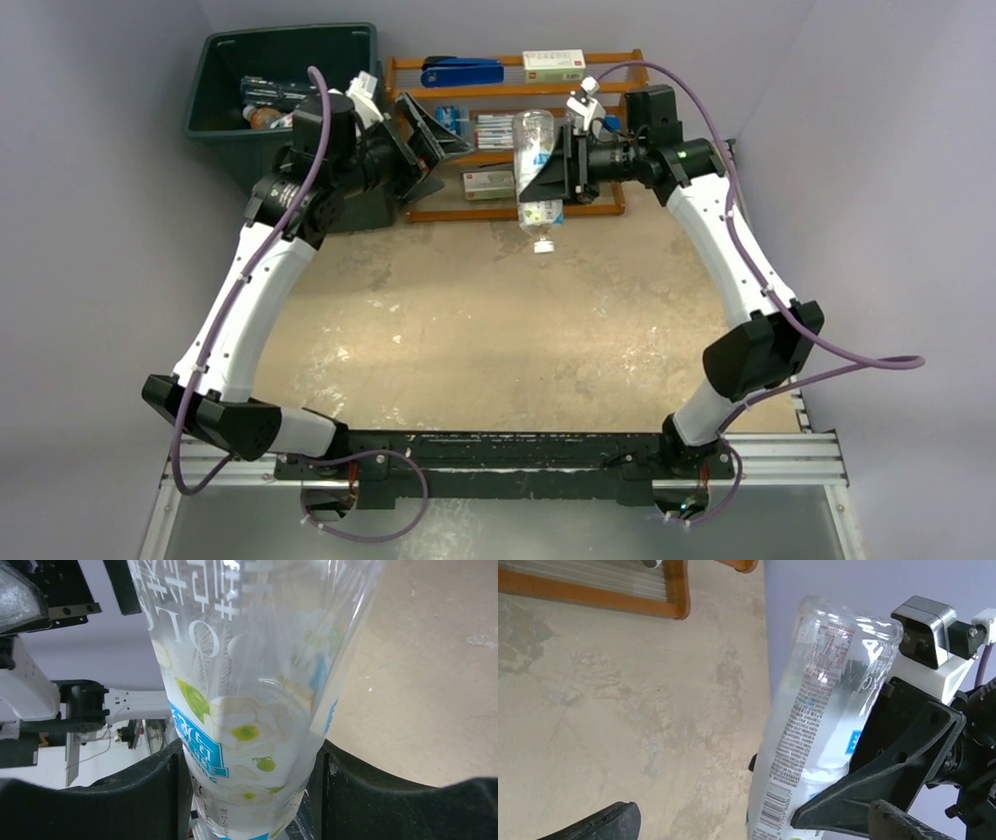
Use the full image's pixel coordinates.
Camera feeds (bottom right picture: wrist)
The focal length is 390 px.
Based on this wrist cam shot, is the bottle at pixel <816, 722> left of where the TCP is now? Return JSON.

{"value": false}

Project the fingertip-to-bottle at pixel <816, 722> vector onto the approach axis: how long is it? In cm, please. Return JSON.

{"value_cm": 7.9}

